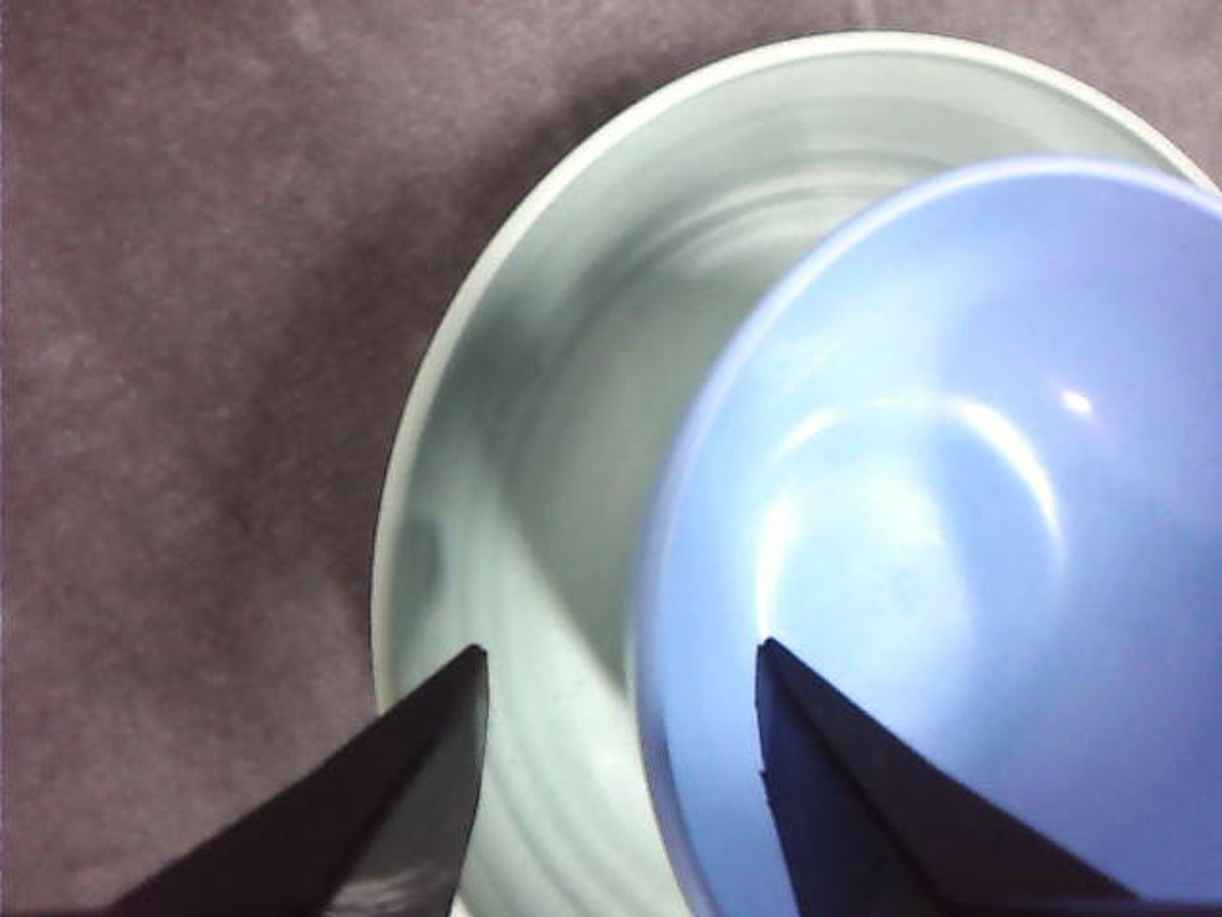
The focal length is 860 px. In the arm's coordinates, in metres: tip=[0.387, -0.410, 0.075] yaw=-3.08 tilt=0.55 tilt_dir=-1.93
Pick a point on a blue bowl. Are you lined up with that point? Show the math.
Blue bowl: pixel (944, 478)
Going straight down, the gripper lands at: (632, 668)
Offset right in the image ≈ 0.069 m
Offset up in the image ≈ 0.032 m
Image right, in the arm's axes = (cos(yaw), sin(yaw)) = (cos(-3.08), sin(-3.08)) = (-0.998, -0.062)
Image up, in the arm's axes = (-sin(yaw), cos(yaw)) = (0.062, -0.998)
Move = offset right × image right + offset up × image up = 0.069 × (-0.998, -0.062) + 0.032 × (0.062, -0.998) = (-0.067, -0.036) m
Goal = tip + move = (0.387, -0.410) + (-0.067, -0.036) = (0.320, -0.446) m
Length of the move = √((-0.067)² + (-0.036)²) = 0.076 m
Lined up (within 0.02 m)? 0.076 ≥ 0.02, so no
